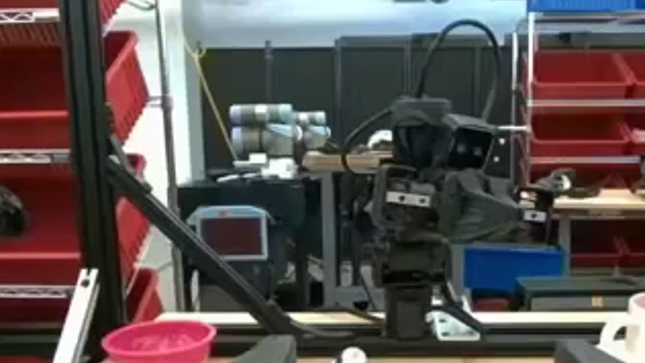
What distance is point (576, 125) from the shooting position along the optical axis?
354.4 cm

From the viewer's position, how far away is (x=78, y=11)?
30.97 inches

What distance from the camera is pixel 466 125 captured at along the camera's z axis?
2.061ft

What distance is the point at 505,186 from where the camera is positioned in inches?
23.53

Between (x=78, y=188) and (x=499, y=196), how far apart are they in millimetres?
493

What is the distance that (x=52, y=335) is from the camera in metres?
0.844

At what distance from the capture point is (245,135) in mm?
3007

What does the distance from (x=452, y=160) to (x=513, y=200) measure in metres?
0.076

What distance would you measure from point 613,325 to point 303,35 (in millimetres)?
4313

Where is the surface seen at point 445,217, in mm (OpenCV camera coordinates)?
(112, 33, 589)

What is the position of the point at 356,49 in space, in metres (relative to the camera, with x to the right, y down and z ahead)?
(0.194, -0.716, 3.739)

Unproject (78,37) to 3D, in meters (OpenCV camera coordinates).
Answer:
(-0.275, -0.160, 0.788)

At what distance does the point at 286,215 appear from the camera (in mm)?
2596

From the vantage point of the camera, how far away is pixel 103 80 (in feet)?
2.646

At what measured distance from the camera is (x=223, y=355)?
78.0 centimetres
